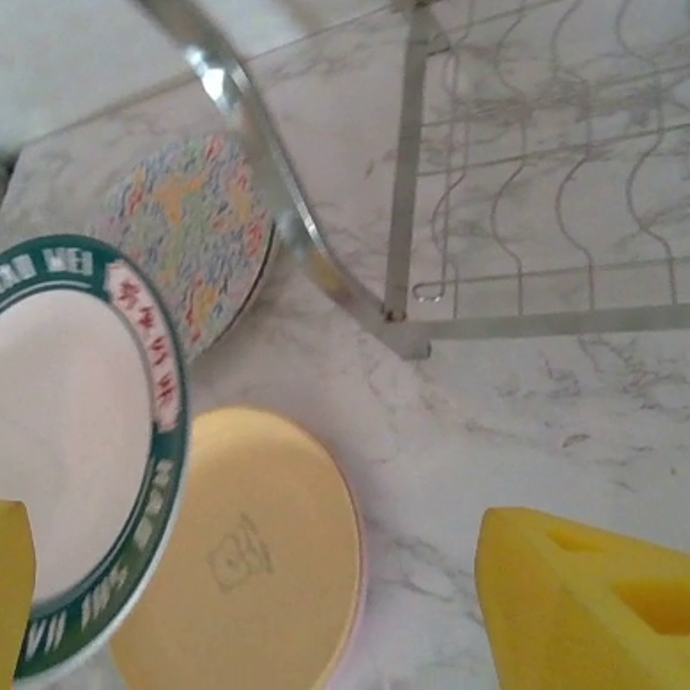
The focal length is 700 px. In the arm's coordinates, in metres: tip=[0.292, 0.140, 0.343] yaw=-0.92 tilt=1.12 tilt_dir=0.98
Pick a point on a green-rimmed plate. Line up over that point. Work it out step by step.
Green-rimmed plate: pixel (45, 370)
Spot straight below the gripper: (656, 678)
Offset right in the image ≈ -0.181 m
Offset up in the image ≈ 0.113 m
Image right, in the arm's axes = (cos(yaw), sin(yaw)) = (cos(-0.92), sin(-0.92)) = (0.606, -0.796)
Image up, in the arm's axes = (-sin(yaw), cos(yaw)) = (0.796, 0.606)
Move = offset right × image right + offset up × image up = -0.181 × (0.606, -0.796) + 0.113 × (0.796, 0.606) = (-0.020, 0.213) m
Goal = tip + move = (0.292, 0.140) + (-0.020, 0.213) = (0.272, 0.353) m
Distance to move = √((-0.020)² + 0.213²) = 0.214 m
Lined up before the move (within 0.02 m)? 0.214 ≥ 0.02, so no
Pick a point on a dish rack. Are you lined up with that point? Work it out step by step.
Dish rack: pixel (508, 252)
Spot straight below the gripper: (656, 678)
Offset right in the image ≈ -0.018 m
Offset up in the image ≈ 0.242 m
Image right, in the arm's axes = (cos(yaw), sin(yaw)) = (cos(-0.92), sin(-0.92)) = (0.606, -0.796)
Image up, in the arm's axes = (-sin(yaw), cos(yaw)) = (0.796, 0.606)
Move = offset right × image right + offset up × image up = -0.018 × (0.606, -0.796) + 0.242 × (0.796, 0.606) = (0.182, 0.161) m
Goal = tip + move = (0.292, 0.140) + (0.182, 0.161) = (0.474, 0.301) m
Distance to move = √(0.182² + 0.161²) = 0.243 m
Lined up (within 0.02 m)? 0.243 ≥ 0.02, so no
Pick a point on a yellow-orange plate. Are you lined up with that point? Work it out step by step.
Yellow-orange plate: pixel (248, 605)
Spot straight below the gripper: (656, 678)
Offset right in the image ≈ -0.223 m
Offset up in the image ≈ 0.047 m
Image right, in the arm's axes = (cos(yaw), sin(yaw)) = (cos(-0.92), sin(-0.92)) = (0.606, -0.796)
Image up, in the arm's axes = (-sin(yaw), cos(yaw)) = (0.796, 0.606)
Move = offset right × image right + offset up × image up = -0.223 × (0.606, -0.796) + 0.047 × (0.796, 0.606) = (-0.098, 0.206) m
Goal = tip + move = (0.292, 0.140) + (-0.098, 0.206) = (0.194, 0.346) m
Distance to move = √((-0.098)² + 0.206²) = 0.228 m
Lined up (within 0.02 m)? 0.228 ≥ 0.02, so no
